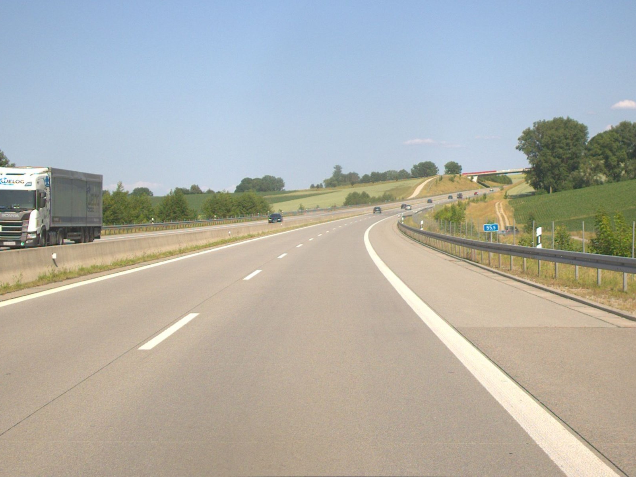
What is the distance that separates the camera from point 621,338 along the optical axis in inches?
699

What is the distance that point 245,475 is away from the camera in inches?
321

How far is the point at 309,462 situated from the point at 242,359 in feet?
20.7

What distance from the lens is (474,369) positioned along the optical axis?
1409 cm

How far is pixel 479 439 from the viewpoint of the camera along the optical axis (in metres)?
9.58

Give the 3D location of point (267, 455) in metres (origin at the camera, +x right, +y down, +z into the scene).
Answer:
(-0.33, 1.41, 8.95)

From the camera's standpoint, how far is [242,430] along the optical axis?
9893mm

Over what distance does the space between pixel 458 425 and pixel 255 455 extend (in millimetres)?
1993

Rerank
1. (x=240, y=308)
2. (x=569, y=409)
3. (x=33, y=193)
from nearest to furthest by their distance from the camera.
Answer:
(x=569, y=409) → (x=240, y=308) → (x=33, y=193)

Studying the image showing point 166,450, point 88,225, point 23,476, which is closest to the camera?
point 23,476

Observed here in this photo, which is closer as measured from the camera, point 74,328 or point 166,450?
point 166,450

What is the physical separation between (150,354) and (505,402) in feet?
16.9

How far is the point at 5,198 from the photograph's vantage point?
65.4 metres

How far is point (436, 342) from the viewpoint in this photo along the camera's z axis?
17.2 m

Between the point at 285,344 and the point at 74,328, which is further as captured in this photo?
the point at 74,328

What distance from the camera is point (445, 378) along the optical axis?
1334cm

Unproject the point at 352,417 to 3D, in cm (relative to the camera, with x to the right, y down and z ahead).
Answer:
(27, 138, 1057)

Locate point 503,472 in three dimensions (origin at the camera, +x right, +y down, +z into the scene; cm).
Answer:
(114, 143, 837)

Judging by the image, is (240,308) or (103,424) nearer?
(103,424)

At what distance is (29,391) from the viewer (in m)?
12.1

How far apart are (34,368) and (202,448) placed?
16.8ft

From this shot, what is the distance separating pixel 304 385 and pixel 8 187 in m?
53.7

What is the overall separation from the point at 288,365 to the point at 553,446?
17.6 feet
